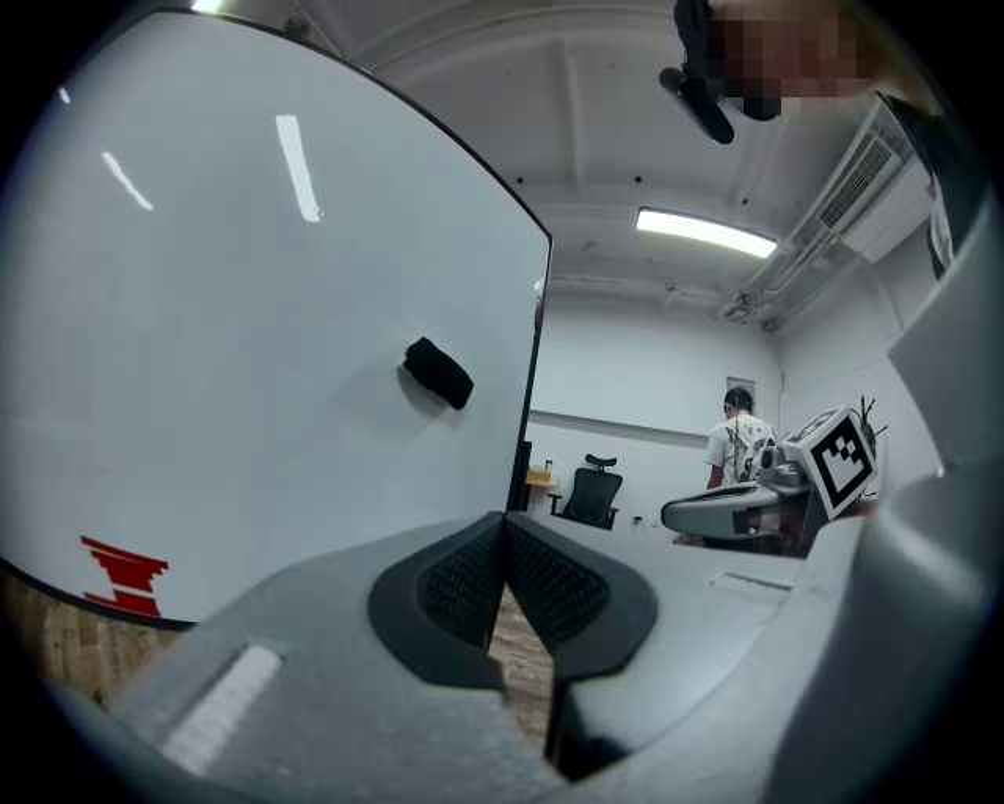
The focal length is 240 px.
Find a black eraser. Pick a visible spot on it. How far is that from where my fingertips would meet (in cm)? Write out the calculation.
Where the fingertips would meet: at (517, 507), depth ≈ 11.0 cm
Black eraser: at (427, 361), depth ≈ 31.3 cm
Forward = object depth − fingertip depth = 31.3 − 11.0 = 20.3 cm
Right of the fingertips ≈ -10.9 cm
Down from the fingertips ≈ -10.3 cm
Distance = √(forward² + right² + down²) = √(20.3² + (-10.9)² + (-10.3)²) = 25.2 cm
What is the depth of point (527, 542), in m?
0.085
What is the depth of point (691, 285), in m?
2.365
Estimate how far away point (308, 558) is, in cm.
22.3
